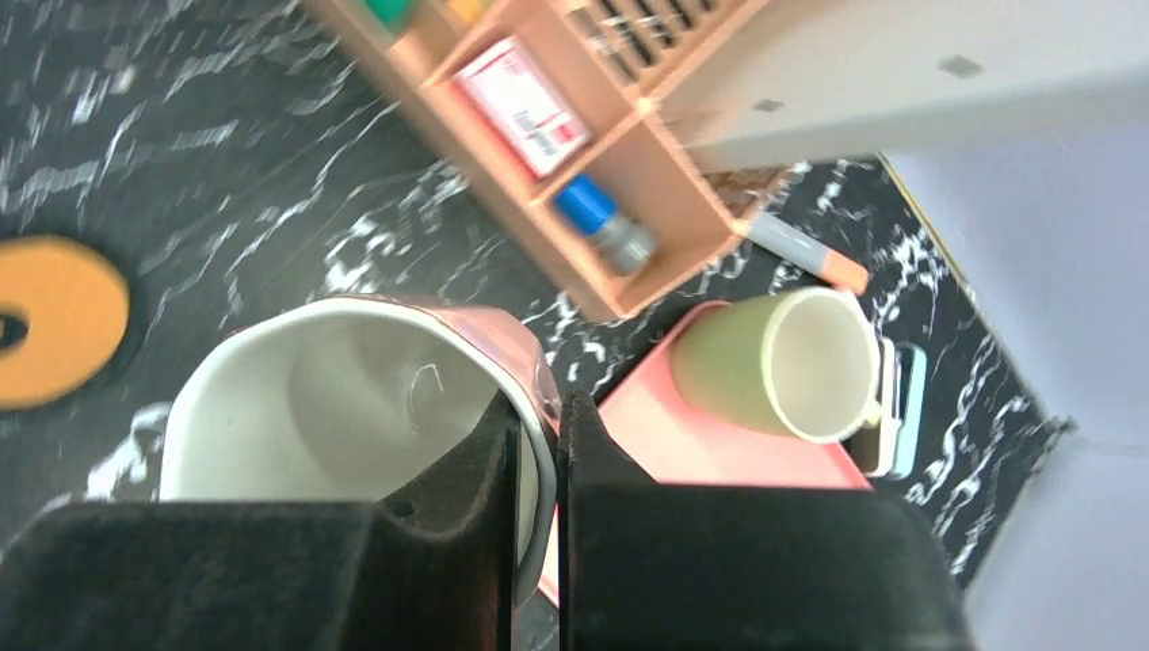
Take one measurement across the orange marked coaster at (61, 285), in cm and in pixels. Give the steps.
Actual size ~ 7.0 cm
Edges: (64, 239), (64, 393)
Size in the image = 393 - 239 = 154 px
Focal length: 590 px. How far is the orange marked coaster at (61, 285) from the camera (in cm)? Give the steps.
Distance from the camera = focal length * actual size / size in the image = 590 * 7.0 / 154 = 26.8 cm
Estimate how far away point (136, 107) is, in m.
0.278
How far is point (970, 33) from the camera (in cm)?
22.5
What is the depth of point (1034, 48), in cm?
19.8
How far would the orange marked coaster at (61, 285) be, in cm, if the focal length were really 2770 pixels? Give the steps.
Distance from the camera = focal length * actual size / size in the image = 2770 * 7.0 / 154 = 125.9 cm
